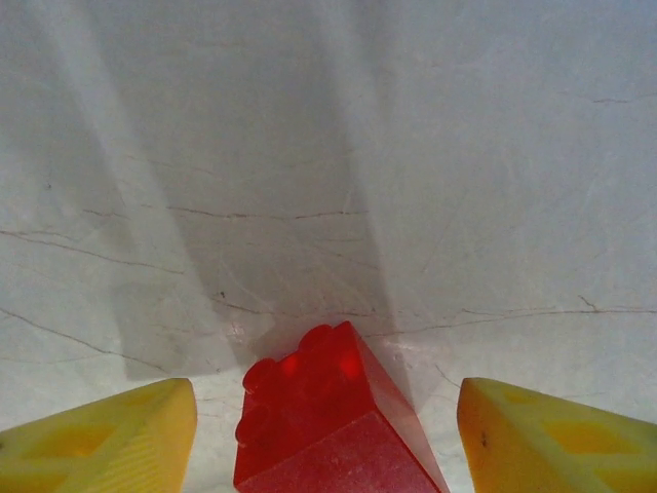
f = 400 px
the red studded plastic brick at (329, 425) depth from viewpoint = 7.4 cm
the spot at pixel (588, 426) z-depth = 6.9 cm
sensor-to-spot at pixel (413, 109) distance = 8.6 cm
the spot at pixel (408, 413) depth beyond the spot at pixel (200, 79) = 2.2 cm
